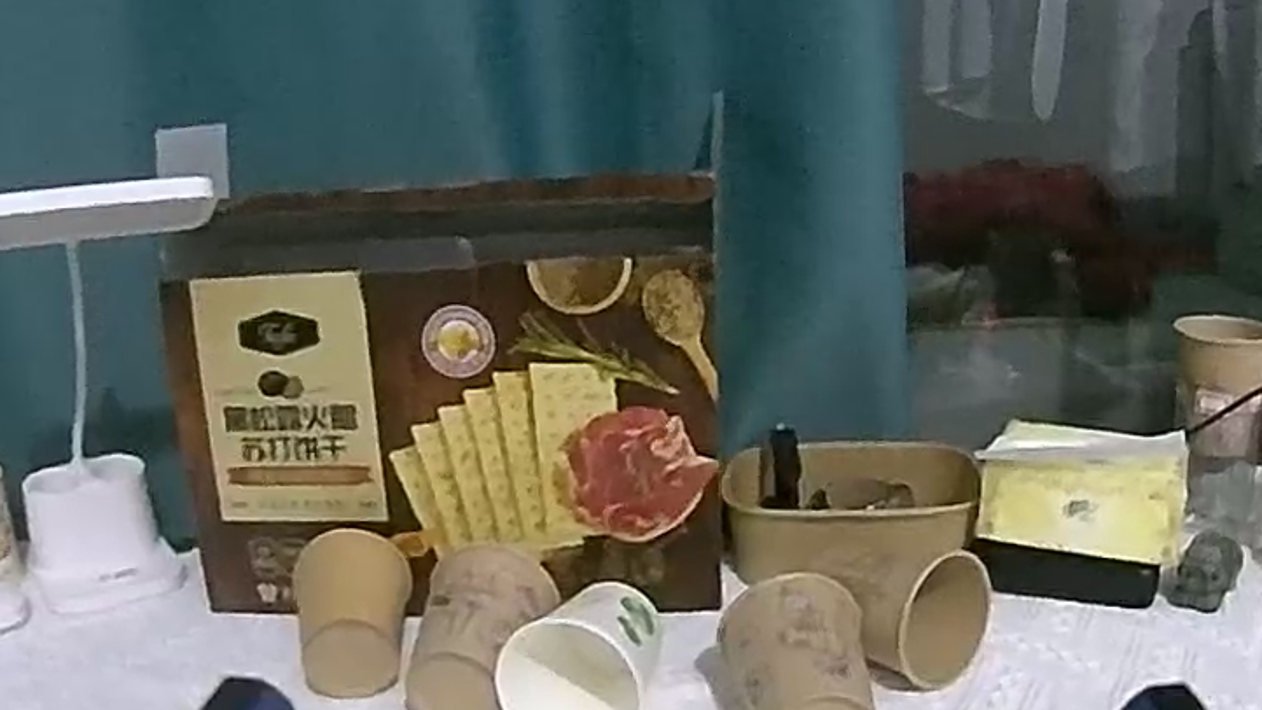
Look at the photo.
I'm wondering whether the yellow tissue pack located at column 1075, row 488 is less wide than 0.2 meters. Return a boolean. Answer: true
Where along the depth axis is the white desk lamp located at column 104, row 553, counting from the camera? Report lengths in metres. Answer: around 0.643 meters
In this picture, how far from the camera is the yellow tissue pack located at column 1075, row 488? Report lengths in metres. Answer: around 0.596 meters
